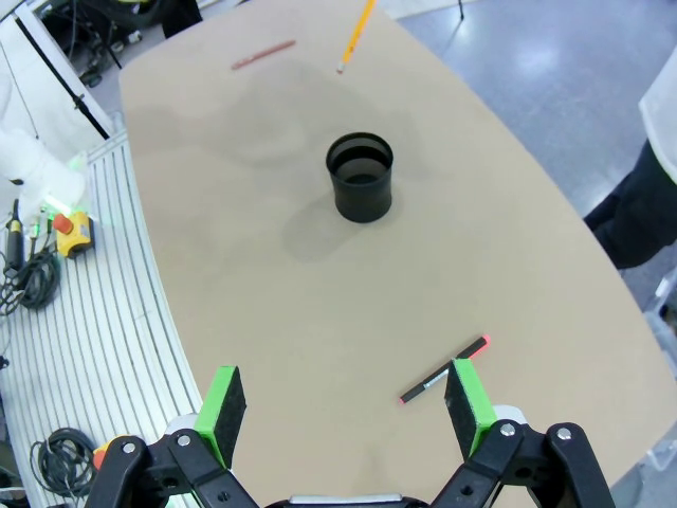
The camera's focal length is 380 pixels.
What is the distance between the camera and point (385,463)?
41.6 centimeters

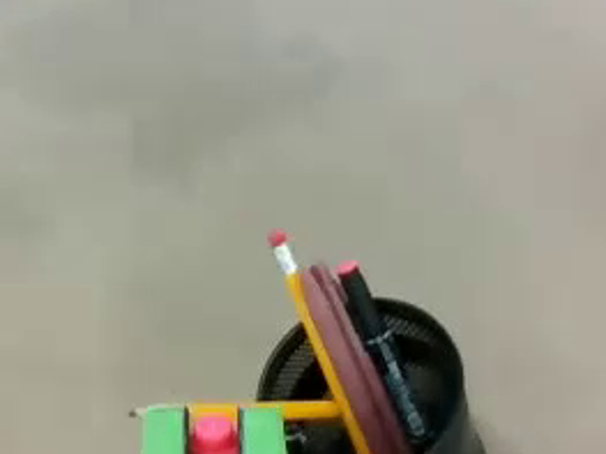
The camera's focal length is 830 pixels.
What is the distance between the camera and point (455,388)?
31.9 centimeters

